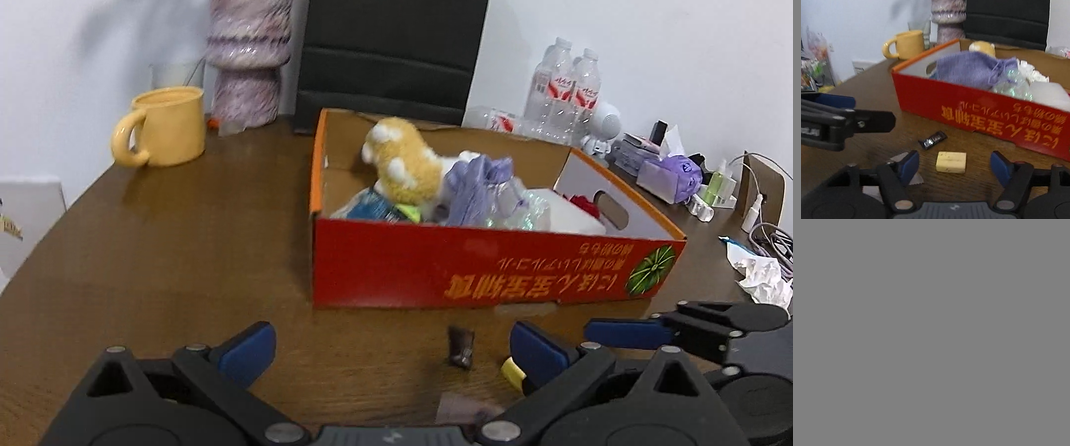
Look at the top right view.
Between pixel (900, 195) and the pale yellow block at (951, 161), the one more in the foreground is pixel (900, 195).
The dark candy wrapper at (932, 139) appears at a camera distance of 21.8 centimeters.
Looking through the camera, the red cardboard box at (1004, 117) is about 18.0 centimeters away.
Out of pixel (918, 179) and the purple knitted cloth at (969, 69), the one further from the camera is the purple knitted cloth at (969, 69).
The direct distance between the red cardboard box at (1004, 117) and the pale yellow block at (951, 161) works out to 7.5 centimeters.
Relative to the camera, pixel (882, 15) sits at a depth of 81.3 centimeters.
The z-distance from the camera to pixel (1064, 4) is 36.0 centimeters.
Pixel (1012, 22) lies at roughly 41.3 centimeters from the camera.
